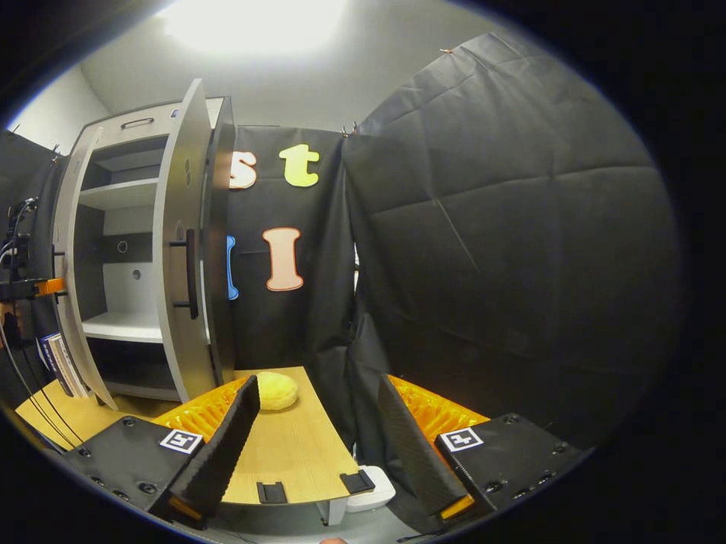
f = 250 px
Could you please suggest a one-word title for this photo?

Workspace

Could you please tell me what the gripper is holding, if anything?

The gripper is open and isn't holding anything.

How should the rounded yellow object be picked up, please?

Close the fingers gently around its sides and lift it slowly, so that it doesn't roll away or get squashed.

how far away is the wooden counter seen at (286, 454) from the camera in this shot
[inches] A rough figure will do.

16 in.

